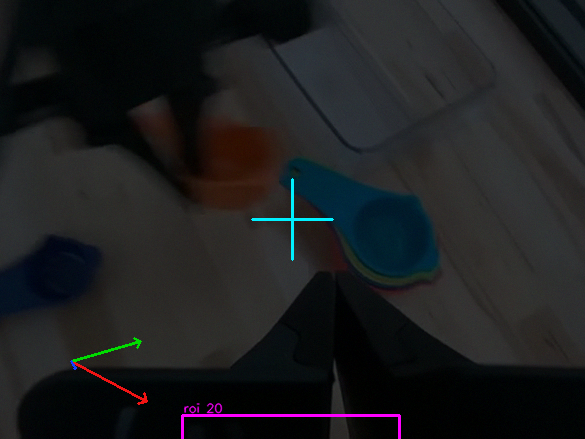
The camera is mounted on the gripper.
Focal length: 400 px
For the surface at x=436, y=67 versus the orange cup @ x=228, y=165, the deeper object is the surface at x=436, y=67.
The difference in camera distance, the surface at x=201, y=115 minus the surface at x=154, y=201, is -159mm.
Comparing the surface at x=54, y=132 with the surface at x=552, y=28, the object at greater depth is the surface at x=552, y=28.
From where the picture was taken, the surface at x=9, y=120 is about 164mm away.
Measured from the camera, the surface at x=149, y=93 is 164mm away.
